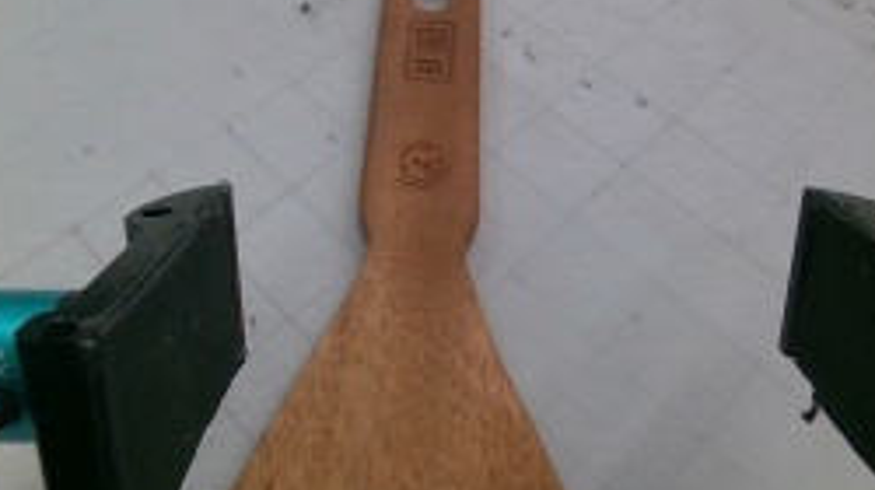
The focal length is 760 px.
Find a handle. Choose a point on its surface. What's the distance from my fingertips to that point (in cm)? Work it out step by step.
Where the fingertips would meet: at (502, 246), depth ≈ 11.4 cm
Handle: at (418, 183), depth ≈ 15.9 cm
Forward = object depth - fingertip depth = 15.9 - 11.4 = 4.5 cm
Right of the fingertips ≈ -1.4 cm
Down from the fingertips ≈ -1.0 cm
Straight-line distance = √(forward² + right² + down²) = √(4.5² + (-1.4)² + (-1.0)²) = 4.8 cm
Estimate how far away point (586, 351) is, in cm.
14.9
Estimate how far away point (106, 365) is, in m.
0.066
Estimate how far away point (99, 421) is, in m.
0.066
